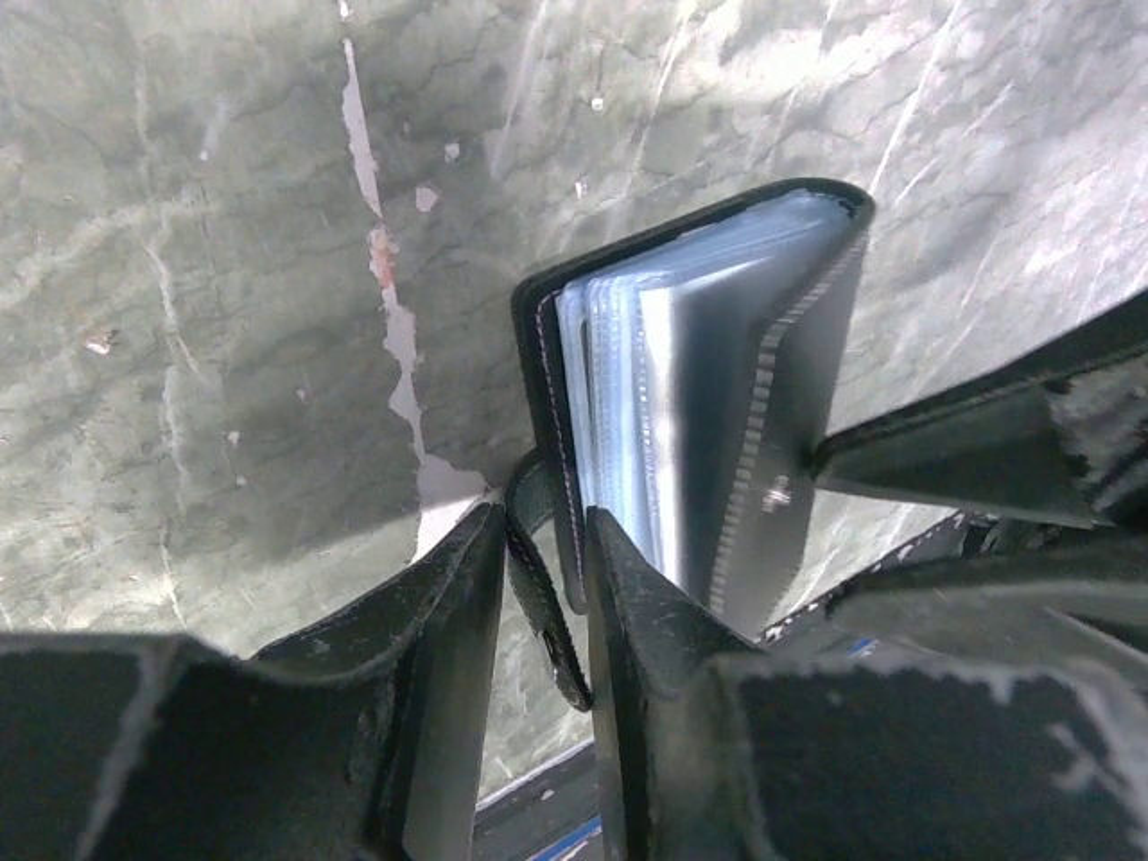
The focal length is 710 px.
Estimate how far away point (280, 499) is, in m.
0.132
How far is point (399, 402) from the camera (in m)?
0.135
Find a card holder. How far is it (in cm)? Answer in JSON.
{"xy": [678, 348], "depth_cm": 13.0}
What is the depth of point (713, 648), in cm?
7.6
